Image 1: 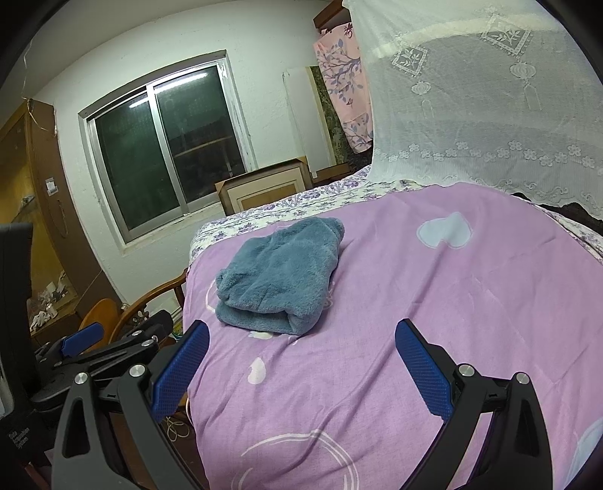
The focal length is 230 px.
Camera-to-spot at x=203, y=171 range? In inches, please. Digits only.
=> 58.1
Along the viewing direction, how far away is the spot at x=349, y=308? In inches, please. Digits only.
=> 14.0
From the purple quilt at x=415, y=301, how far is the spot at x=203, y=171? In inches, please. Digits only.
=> 63.3
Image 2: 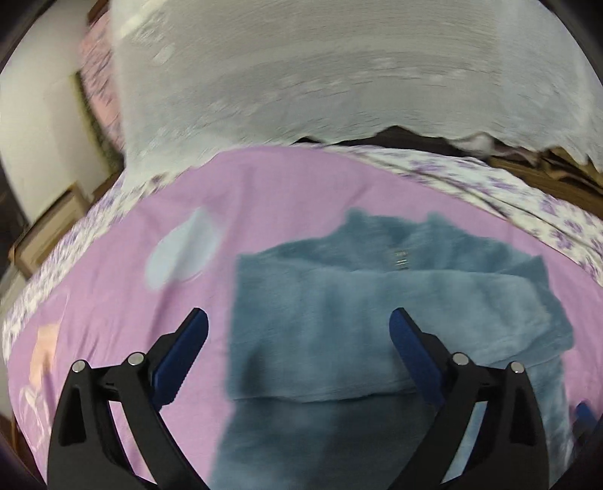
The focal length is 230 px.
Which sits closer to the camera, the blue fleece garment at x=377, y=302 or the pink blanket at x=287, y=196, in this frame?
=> blue fleece garment
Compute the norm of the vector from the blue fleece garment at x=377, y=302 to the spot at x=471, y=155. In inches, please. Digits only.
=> 18.7
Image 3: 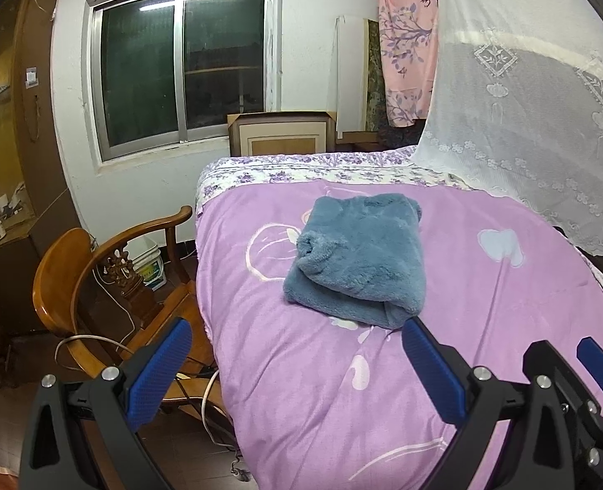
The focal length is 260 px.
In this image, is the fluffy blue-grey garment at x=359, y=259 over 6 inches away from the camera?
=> yes
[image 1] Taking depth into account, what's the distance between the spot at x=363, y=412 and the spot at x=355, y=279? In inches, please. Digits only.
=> 9.9
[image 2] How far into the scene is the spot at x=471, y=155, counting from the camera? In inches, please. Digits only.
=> 15.6
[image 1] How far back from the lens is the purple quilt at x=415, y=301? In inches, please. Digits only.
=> 12.5
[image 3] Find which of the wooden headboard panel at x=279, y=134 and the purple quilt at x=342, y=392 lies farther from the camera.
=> wooden headboard panel
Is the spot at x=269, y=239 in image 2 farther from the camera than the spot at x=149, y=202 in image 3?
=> no
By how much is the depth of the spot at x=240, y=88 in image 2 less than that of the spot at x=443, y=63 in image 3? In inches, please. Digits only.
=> 10.1
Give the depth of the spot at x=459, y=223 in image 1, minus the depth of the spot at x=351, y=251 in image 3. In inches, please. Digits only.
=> 5.5
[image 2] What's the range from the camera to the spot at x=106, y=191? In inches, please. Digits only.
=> 40.5
